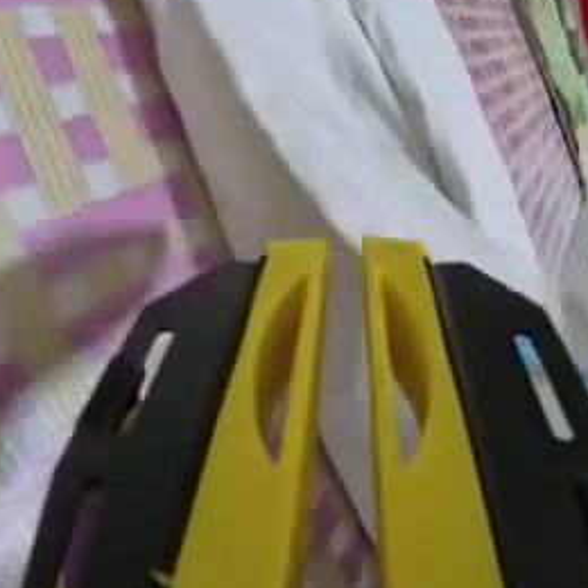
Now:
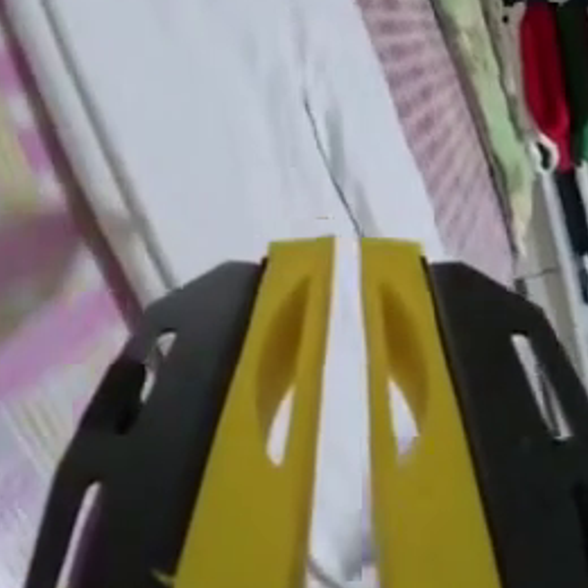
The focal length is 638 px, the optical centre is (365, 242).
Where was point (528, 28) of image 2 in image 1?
out of view
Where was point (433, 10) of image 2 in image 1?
out of view
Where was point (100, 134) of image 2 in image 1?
out of view
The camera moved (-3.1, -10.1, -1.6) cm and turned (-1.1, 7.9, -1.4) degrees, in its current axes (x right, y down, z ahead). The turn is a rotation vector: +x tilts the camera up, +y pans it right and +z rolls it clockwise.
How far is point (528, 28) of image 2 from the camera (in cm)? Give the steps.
In image 1: out of view, so can't triangulate
Depth by eye ≈ 90.8 cm
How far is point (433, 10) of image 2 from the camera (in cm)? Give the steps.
In image 1: out of view, so can't triangulate
Depth by eye ≈ 81.4 cm
